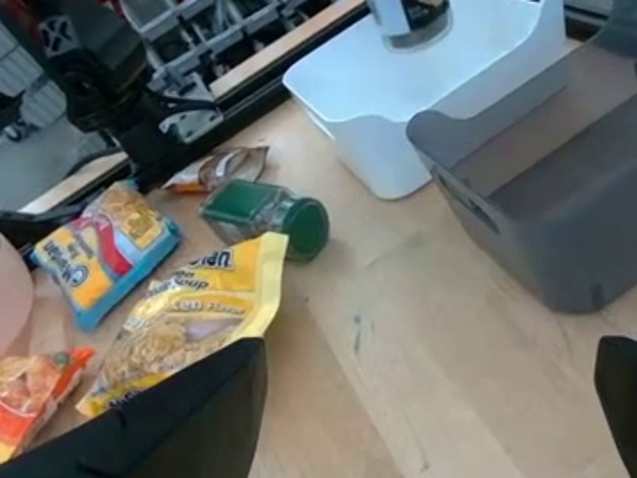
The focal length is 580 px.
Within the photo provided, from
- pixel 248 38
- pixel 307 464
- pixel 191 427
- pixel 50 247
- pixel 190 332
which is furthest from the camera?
pixel 248 38

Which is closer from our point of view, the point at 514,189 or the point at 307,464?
the point at 307,464

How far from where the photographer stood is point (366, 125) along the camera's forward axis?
384mm

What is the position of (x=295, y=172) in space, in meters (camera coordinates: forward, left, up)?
(0.533, 0.020, 0.060)

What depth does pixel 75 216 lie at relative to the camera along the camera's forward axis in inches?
25.15

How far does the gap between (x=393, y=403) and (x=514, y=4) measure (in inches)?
13.25

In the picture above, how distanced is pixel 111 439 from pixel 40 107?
2.899 m

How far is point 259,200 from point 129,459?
37.7 cm

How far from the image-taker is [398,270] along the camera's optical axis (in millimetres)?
377

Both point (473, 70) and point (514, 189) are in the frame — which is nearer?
point (514, 189)

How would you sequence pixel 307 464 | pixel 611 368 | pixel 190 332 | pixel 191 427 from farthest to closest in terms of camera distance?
1. pixel 190 332
2. pixel 307 464
3. pixel 611 368
4. pixel 191 427

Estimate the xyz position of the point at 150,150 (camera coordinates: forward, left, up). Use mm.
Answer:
(631, 175, 92)

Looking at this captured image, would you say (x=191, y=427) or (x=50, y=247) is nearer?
(x=191, y=427)

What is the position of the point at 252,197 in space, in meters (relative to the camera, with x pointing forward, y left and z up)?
(0.444, 0.049, 0.031)

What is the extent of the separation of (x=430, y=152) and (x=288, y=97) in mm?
362

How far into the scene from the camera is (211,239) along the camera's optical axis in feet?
1.688

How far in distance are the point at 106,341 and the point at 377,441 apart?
275 mm

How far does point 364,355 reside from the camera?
1.116 ft

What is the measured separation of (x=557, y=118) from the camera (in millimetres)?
393

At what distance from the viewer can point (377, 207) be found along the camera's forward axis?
436 millimetres

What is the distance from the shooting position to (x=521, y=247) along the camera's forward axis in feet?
0.871

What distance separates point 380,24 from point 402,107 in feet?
0.319

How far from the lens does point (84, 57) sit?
0.550 metres
